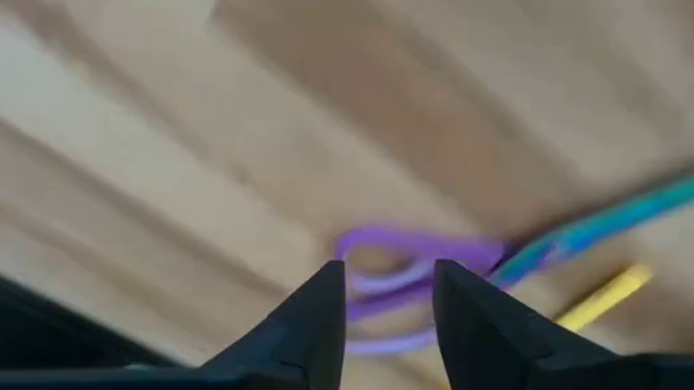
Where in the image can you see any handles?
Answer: (410, 270)
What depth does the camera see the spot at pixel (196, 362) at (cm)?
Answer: About 25.5 cm
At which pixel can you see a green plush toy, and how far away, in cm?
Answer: Can't see any green plush toy
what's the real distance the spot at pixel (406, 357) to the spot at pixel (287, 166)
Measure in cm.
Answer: About 13.3 cm
